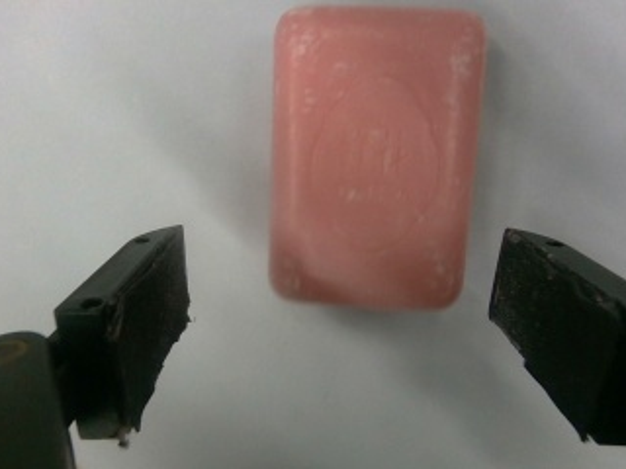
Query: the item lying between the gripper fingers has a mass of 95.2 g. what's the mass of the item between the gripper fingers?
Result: 95.2 g
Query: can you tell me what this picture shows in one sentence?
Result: a pink bar of soap lies on a plain pale surface, with two black gripper fingers reaching in from the lower left and right.
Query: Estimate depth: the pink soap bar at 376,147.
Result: 4.3 in.
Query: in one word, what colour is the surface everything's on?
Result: white
